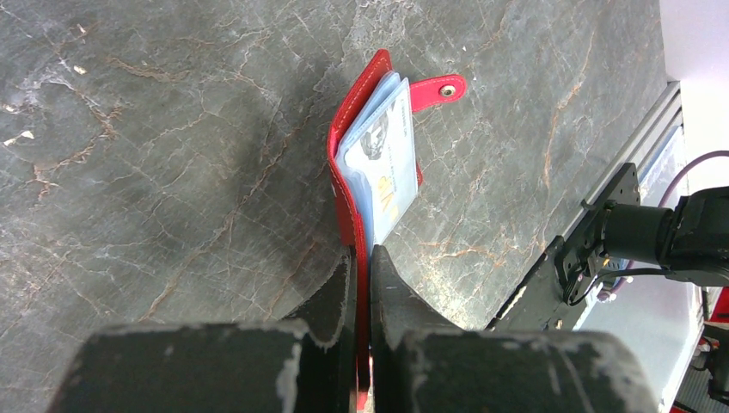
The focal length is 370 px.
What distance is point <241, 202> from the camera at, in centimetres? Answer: about 19.0 centimetres
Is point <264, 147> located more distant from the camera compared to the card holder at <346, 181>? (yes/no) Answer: yes
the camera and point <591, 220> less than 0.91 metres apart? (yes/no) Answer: yes
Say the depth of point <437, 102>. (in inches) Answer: about 9.7 inches
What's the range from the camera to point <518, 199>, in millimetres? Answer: about 339 millimetres
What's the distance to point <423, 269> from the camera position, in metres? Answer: about 0.275 metres
